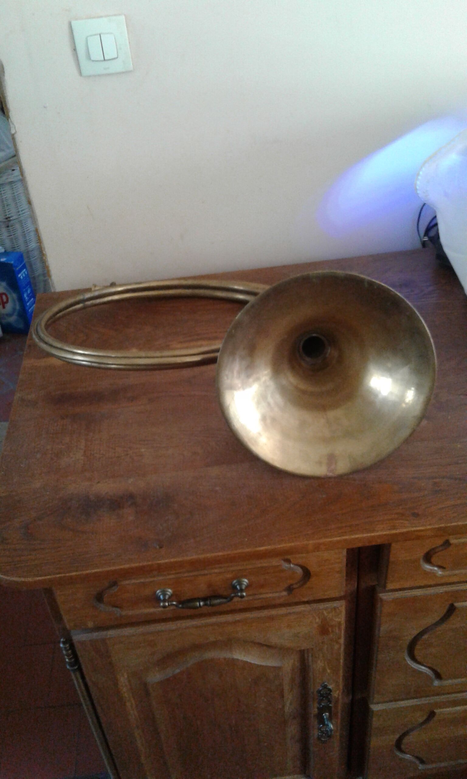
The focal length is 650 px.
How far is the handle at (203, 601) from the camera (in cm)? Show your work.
Endpoints: (155, 597), (248, 586)
Actual size ~ 11.3 cm
Size in pixels = sqrt((248 - 155)**2 + (597 - 586)**2) = 94 px
Distance = focal length * actual size / size in pixels = 650 * 11.3 / 94 = 78.1 cm
